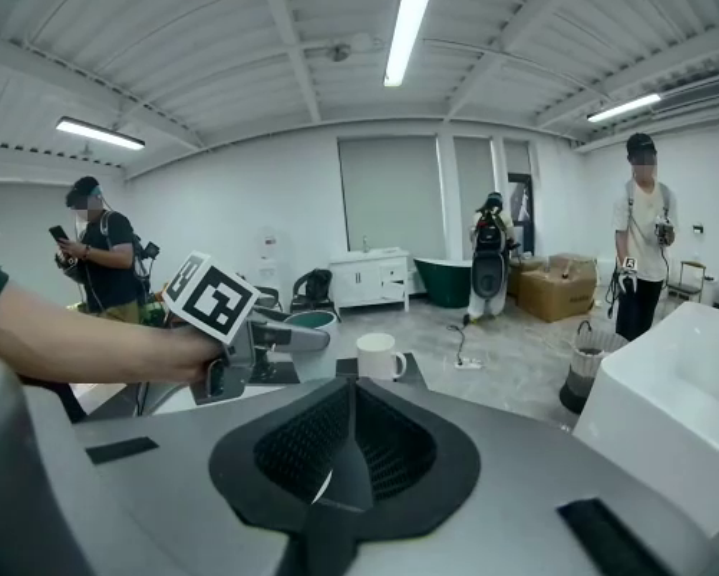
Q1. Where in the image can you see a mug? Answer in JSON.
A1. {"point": [381, 356]}

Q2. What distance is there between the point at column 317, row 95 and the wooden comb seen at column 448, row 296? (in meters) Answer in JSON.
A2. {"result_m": null}

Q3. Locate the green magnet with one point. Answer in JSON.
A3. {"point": null}

